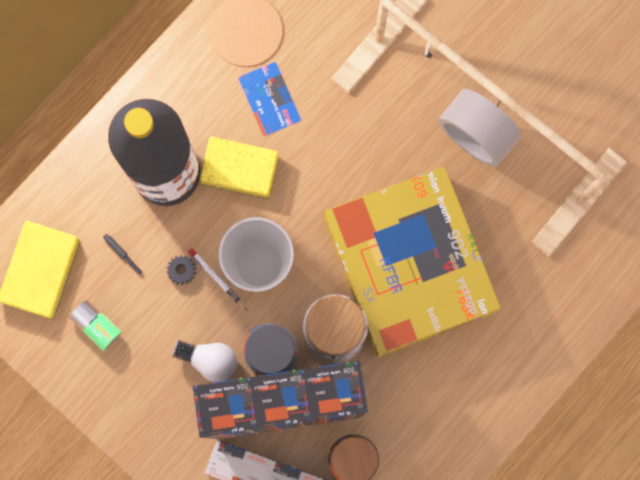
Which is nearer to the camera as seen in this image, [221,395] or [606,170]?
[221,395]

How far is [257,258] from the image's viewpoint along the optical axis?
1945 millimetres

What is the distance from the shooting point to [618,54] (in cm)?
198.7

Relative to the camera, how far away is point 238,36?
1.985m

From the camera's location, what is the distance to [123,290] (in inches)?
76.52

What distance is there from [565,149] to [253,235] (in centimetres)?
40.9

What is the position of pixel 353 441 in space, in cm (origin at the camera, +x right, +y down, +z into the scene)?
(3.9, 23.7, 178.5)

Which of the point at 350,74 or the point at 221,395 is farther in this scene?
the point at 350,74

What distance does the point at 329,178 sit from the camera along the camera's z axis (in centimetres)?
196.4

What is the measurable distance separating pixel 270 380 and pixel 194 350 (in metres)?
0.293

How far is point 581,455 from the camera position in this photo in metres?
2.515

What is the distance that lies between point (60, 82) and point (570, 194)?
1.020 meters

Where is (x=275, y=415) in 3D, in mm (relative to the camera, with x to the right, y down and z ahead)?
(-47, 187, 1619)

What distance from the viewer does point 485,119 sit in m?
1.845

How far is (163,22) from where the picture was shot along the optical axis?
8.575ft

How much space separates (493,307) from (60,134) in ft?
3.282

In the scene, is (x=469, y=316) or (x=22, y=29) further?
(x=22, y=29)
